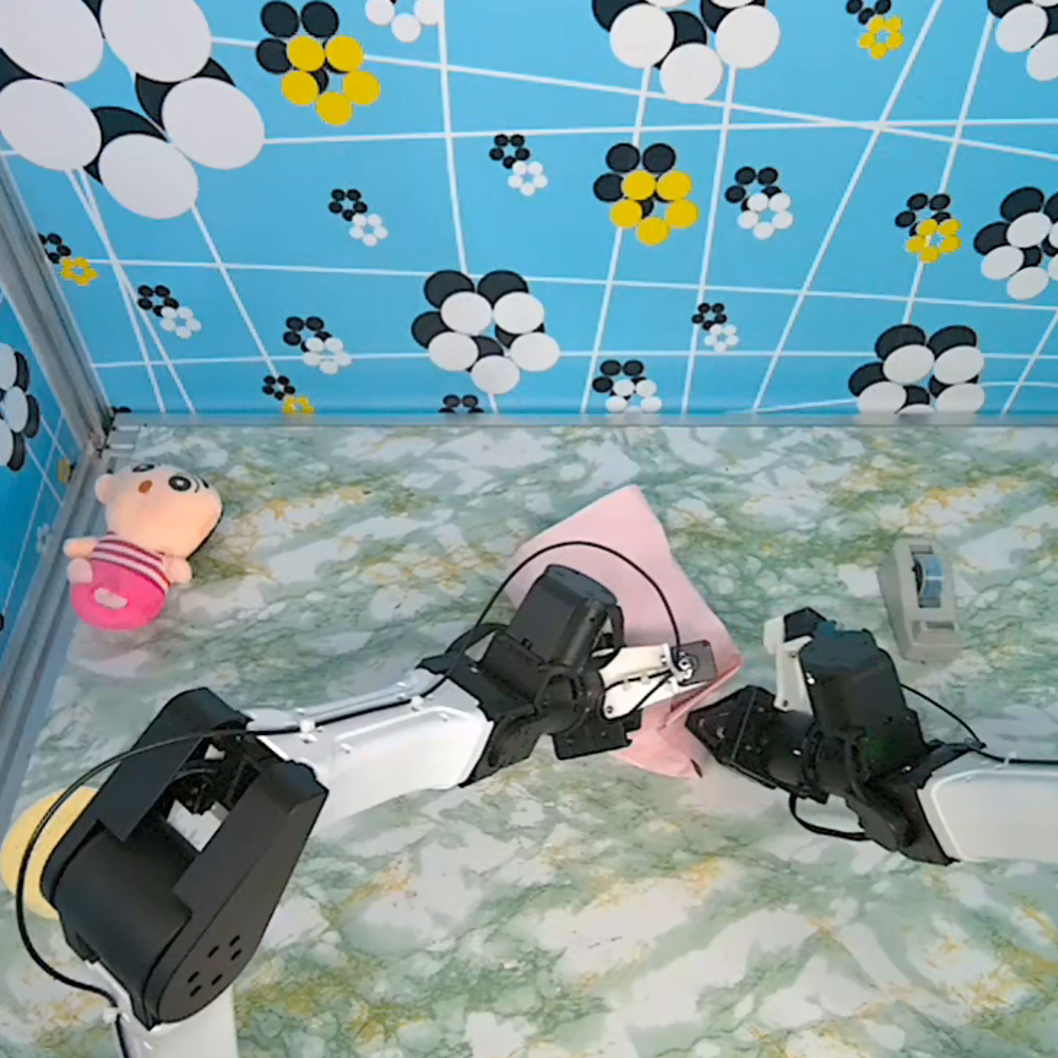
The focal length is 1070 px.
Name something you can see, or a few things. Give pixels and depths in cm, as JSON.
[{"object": "pink plush doll toy", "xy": [158, 517], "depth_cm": 105.2}]
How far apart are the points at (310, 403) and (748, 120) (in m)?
0.59
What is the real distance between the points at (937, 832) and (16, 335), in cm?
98.5
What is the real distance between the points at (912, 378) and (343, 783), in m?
0.91
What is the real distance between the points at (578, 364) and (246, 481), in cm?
39.6
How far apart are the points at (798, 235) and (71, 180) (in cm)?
72.0
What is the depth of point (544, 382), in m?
1.24
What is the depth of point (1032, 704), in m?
1.00
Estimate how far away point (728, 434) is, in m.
1.22
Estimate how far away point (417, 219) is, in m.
1.08
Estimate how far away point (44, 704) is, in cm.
101.0
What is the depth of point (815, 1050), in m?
0.81
